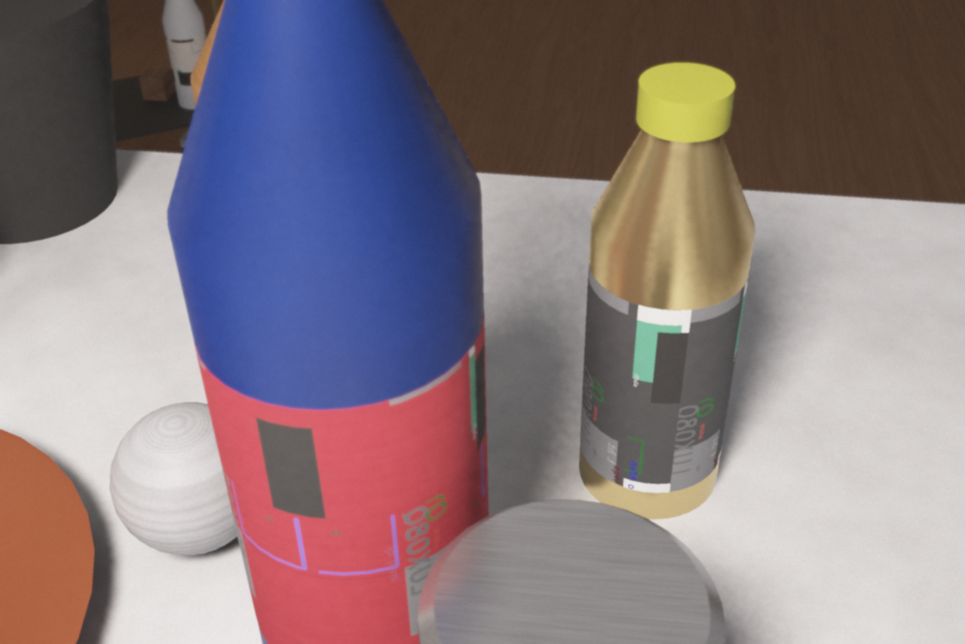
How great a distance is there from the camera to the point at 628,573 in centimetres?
27.1

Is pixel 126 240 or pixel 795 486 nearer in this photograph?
pixel 795 486

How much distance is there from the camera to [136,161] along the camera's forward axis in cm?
66.6

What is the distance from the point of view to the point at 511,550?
10.92 inches

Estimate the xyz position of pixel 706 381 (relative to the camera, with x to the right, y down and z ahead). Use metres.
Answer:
(0.079, 0.021, 0.392)

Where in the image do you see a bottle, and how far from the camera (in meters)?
(665, 300), 0.367 meters

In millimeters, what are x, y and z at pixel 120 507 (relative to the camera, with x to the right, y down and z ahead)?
(-130, 66, 395)

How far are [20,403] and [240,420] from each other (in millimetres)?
265

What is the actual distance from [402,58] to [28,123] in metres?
0.37

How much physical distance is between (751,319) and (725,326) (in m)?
0.16

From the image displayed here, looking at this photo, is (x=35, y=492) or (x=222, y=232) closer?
(x=222, y=232)

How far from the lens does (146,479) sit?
387 mm

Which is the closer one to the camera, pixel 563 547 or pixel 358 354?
pixel 358 354

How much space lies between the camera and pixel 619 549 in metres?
0.28

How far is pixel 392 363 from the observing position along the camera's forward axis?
257 mm

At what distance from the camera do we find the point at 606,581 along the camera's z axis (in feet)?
0.88

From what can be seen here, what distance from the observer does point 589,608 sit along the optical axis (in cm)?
26.3

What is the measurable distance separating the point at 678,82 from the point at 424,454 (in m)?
0.15
